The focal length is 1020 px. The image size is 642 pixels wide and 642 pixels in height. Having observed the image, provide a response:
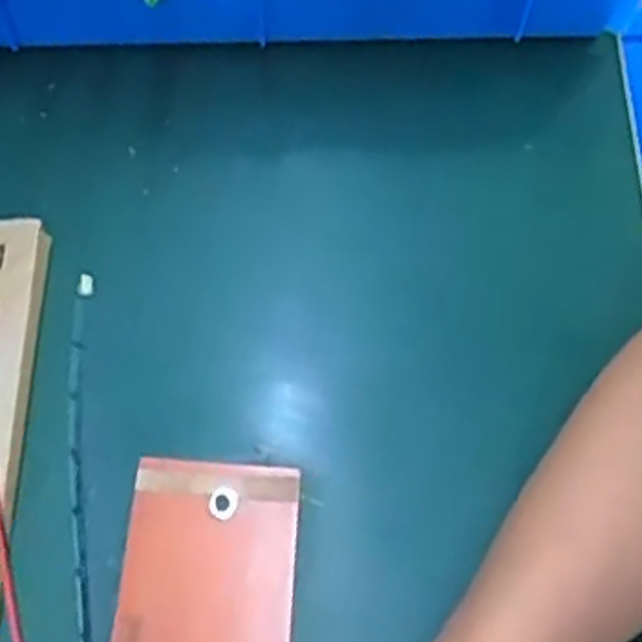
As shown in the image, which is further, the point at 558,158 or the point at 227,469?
the point at 558,158

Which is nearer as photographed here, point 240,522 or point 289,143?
point 240,522

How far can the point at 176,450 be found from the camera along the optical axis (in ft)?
1.552

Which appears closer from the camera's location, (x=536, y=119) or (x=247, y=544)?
(x=247, y=544)

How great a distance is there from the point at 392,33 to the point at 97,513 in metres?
0.304

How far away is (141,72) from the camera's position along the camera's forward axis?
1.877 feet

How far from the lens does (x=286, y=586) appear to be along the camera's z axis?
44.0 cm

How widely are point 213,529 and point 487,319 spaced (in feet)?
0.558

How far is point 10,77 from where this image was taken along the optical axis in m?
0.570

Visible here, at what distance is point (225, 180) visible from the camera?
0.549 m

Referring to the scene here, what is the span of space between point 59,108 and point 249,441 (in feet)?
0.745

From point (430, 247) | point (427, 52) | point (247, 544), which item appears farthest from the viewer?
point (427, 52)

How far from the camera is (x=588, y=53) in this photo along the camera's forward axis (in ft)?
1.921

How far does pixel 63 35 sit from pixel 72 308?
0.171 meters

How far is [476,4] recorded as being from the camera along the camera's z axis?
1.783ft

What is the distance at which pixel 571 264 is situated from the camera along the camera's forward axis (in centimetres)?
53.2

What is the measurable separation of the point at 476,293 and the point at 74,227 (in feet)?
0.689

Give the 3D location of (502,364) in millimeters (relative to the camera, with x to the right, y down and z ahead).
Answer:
(87, 20, 509)

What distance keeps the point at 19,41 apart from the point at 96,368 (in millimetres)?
210

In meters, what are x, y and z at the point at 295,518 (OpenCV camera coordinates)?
(-0.012, 0.083, 0.452)

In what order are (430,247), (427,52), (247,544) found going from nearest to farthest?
(247,544) → (430,247) → (427,52)

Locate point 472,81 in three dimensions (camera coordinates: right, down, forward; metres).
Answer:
(0.085, -0.134, 0.569)

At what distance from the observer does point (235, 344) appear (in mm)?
500
